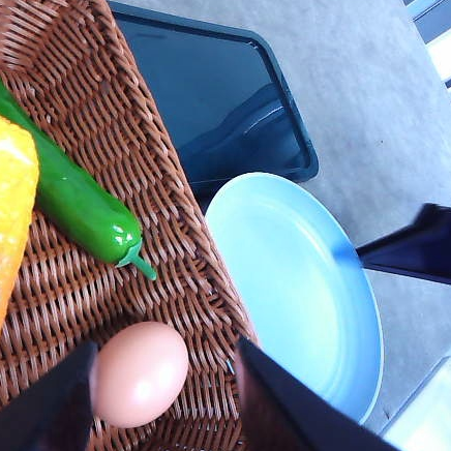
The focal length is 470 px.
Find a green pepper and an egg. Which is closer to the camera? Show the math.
Green pepper: at (91, 217), depth ~ 24.3 cm
Egg: at (140, 373), depth ~ 21.9 cm
Comparison: 21.9 < 24.3
Answer: egg
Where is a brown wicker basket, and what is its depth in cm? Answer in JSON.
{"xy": [54, 44], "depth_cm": 28.1}
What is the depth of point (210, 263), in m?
0.255
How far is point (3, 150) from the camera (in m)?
0.203
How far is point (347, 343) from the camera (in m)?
0.407
